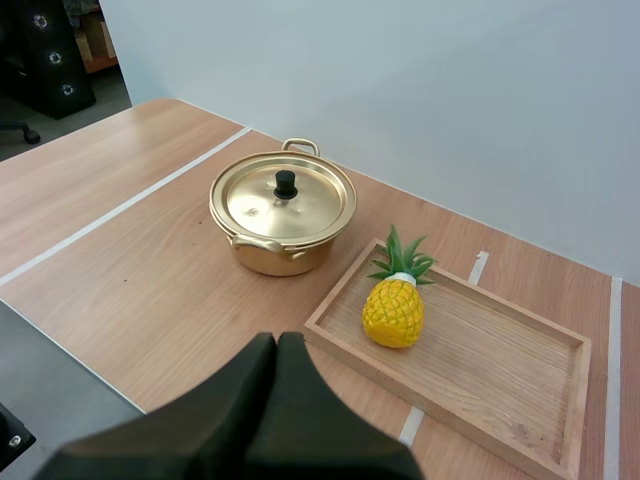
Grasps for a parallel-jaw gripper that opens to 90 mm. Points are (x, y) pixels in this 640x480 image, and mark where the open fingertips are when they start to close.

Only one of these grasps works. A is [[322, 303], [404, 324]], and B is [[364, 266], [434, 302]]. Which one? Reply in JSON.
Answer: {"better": "B", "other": "finger_hits_object"}

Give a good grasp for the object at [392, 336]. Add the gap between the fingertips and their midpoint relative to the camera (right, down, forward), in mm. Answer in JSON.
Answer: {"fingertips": [[359, 270], [425, 299]], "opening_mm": 77, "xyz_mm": [74, 45, 425]}

